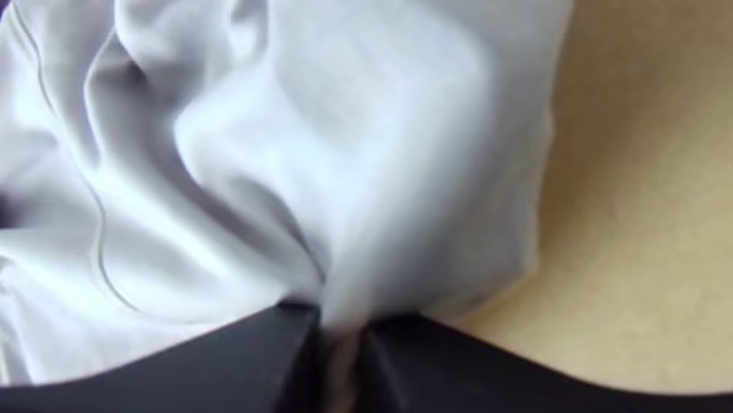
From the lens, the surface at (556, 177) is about 5.9 in away.
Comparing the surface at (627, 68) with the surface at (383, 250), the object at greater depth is the surface at (627, 68).
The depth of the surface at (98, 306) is 7.3 in.
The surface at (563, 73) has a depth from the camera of 5.6 in.
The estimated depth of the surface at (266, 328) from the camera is 3.3 in.
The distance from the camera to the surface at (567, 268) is 6.1 in.
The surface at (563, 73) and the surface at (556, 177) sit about 1.1 in from each other.
